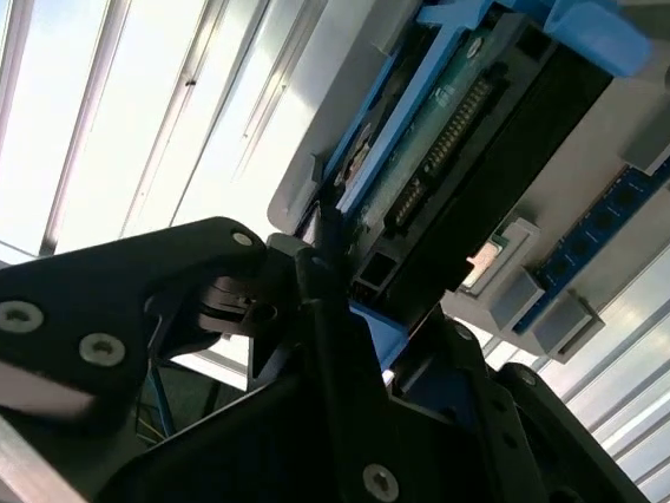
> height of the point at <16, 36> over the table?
About 0.00 m.
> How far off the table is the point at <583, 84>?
About 0.16 m.
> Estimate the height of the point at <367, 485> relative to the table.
About 0.21 m.
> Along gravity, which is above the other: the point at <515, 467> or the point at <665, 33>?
The point at <515, 467>.
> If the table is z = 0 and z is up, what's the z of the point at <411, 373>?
About 0.15 m.
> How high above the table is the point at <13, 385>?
About 0.21 m.
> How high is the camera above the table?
About 0.25 m.
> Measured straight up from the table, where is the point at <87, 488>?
About 0.21 m.
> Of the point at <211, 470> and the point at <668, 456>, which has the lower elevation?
The point at <668, 456>.
